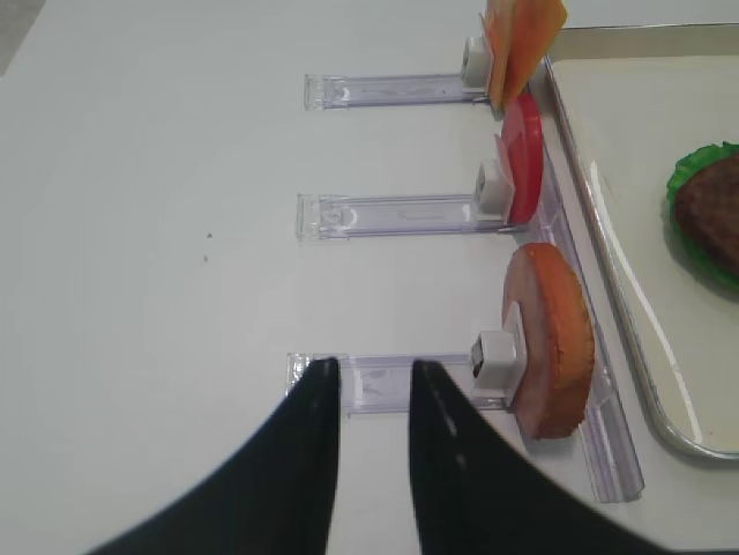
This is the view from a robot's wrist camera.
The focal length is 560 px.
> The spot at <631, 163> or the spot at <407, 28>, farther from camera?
the spot at <407, 28>
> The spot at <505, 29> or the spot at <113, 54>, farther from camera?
the spot at <113, 54>
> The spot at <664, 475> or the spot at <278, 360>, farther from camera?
the spot at <278, 360>
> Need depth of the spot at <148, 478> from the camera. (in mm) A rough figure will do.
about 317 mm
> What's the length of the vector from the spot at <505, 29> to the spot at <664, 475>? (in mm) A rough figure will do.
about 300 mm
